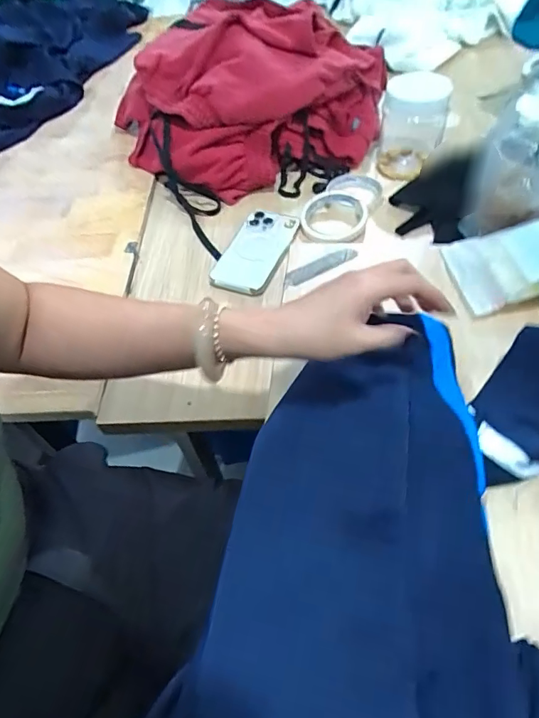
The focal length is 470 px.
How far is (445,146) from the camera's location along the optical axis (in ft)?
3.08

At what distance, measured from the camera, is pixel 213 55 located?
721mm

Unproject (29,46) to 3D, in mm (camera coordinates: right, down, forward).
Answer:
(-491, -638, 957)

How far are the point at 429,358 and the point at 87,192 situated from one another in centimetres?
61.3

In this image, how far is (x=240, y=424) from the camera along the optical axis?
0.52m

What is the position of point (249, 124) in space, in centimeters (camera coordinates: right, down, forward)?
(-3.0, -35.0, 69.9)

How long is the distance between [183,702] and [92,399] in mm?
324

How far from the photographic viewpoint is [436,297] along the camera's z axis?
37.1 centimetres

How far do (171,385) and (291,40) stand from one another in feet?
1.86

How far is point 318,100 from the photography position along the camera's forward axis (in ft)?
2.36

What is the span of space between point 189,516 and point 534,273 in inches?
17.36

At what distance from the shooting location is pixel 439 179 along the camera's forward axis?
64.3 centimetres

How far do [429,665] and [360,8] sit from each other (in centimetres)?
128.7

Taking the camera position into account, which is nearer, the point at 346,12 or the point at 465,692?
the point at 465,692

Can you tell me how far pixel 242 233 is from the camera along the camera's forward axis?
69.5 centimetres

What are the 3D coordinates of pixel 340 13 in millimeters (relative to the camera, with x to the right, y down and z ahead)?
(164, -796, 1084)

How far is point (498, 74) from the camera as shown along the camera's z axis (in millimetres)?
953

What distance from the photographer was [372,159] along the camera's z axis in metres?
0.81

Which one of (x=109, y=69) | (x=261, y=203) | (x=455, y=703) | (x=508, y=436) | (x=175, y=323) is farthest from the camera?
(x=109, y=69)

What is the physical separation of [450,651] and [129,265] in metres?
0.58

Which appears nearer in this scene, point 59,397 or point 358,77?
point 59,397

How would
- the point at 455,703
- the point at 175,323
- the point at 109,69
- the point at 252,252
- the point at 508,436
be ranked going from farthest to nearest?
the point at 109,69, the point at 252,252, the point at 508,436, the point at 175,323, the point at 455,703

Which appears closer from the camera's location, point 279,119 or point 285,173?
point 279,119
